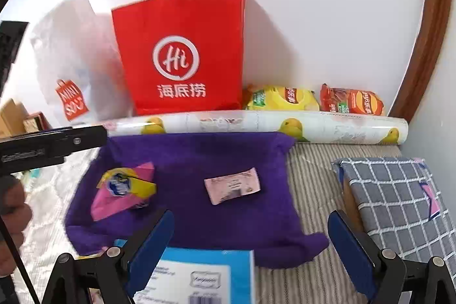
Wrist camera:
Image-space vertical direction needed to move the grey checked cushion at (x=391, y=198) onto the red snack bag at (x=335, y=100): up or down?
Up.

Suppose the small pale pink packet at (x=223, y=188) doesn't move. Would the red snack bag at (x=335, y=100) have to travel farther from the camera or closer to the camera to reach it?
Closer.

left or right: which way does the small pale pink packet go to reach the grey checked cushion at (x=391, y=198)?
Right.

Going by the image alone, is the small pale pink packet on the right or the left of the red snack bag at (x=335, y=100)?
Left.

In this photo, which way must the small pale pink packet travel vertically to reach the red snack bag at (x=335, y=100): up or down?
Up.

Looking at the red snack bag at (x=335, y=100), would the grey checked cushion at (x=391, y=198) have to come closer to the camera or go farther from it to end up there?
Farther.

